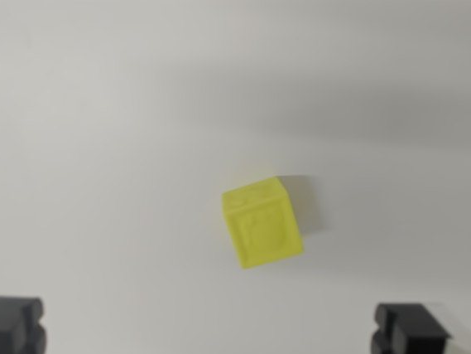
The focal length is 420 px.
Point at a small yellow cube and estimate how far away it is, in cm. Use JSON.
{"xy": [260, 219], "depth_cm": 34.0}
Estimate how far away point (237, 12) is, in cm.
34.0
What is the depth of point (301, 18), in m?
0.340
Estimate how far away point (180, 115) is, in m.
0.365
